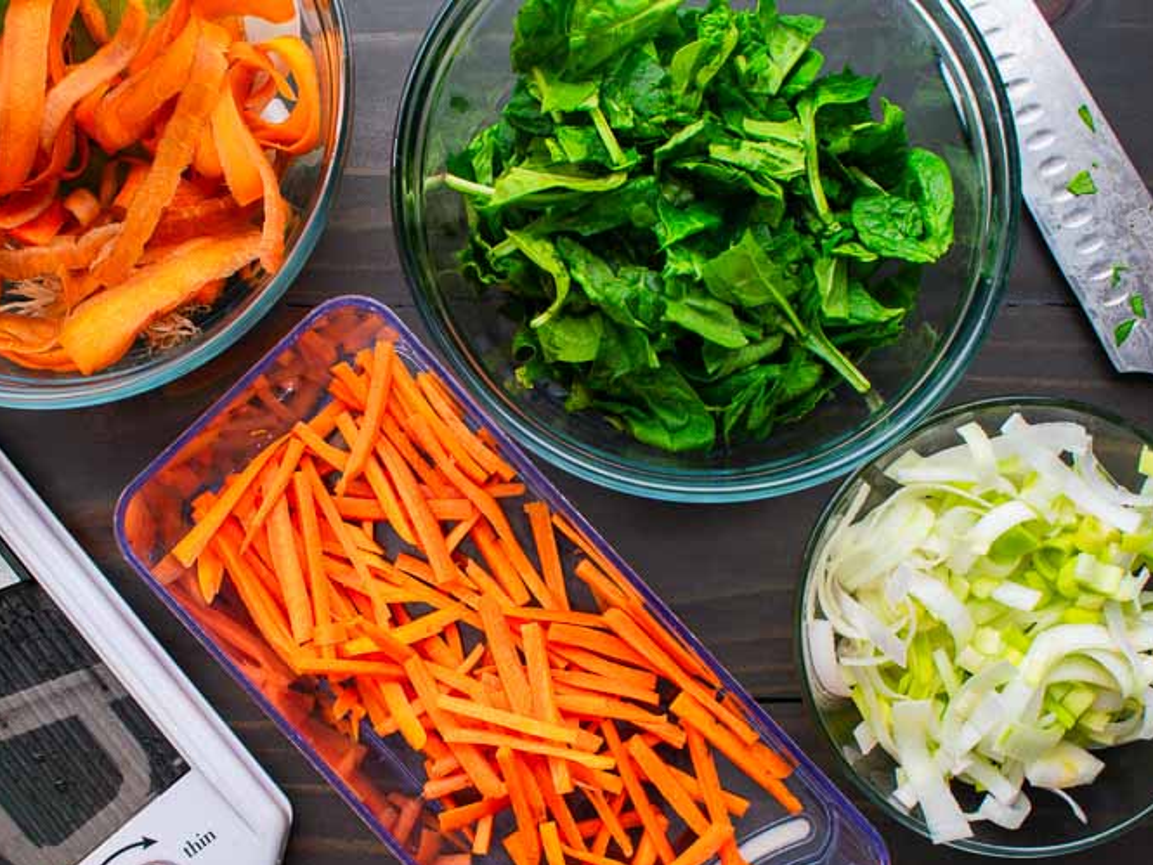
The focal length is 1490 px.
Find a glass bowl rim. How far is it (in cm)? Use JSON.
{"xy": [1136, 813], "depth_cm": 43.9}
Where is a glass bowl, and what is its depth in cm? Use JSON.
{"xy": [1122, 765], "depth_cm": 45.3}
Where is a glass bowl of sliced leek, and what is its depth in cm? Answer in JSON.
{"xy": [1022, 626], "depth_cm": 42.8}
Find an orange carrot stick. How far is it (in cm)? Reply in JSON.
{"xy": [526, 746], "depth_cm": 43.9}
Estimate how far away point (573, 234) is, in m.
0.394
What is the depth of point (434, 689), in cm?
44.6
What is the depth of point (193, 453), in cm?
45.7
